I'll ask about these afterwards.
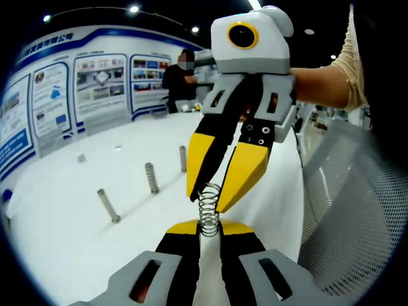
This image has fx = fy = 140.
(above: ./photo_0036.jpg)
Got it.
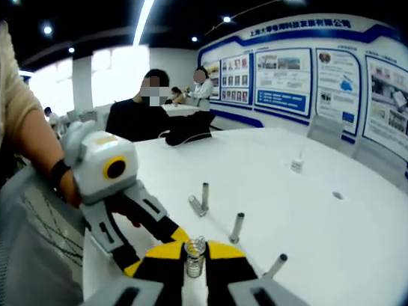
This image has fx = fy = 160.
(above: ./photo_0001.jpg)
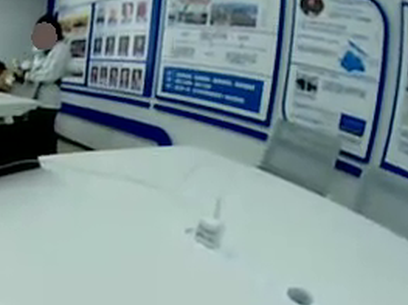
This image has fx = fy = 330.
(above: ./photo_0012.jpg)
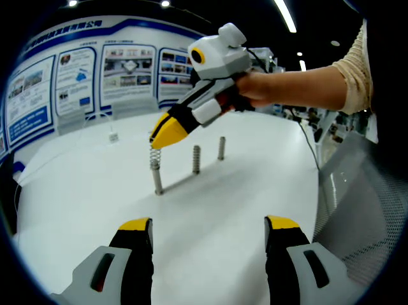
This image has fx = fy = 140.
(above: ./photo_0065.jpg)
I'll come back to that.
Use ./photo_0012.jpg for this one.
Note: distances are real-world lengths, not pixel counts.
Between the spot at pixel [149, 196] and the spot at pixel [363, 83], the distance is 1.764 m.
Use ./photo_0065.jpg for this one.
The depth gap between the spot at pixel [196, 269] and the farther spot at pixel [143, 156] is 0.226 m.
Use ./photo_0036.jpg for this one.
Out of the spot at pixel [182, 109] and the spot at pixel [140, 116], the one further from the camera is the spot at pixel [140, 116].
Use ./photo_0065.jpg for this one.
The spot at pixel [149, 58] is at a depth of 1.684 m.
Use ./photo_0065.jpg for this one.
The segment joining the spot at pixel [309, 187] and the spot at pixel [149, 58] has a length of 2.527 m.
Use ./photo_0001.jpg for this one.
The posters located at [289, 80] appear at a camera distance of 1.985 m.
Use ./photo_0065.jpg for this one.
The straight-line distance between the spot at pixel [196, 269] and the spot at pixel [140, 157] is 0.300 m.
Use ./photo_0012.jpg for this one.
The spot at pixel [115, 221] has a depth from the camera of 0.498 m.
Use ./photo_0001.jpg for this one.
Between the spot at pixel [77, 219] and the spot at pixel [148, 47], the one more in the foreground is the spot at pixel [77, 219].
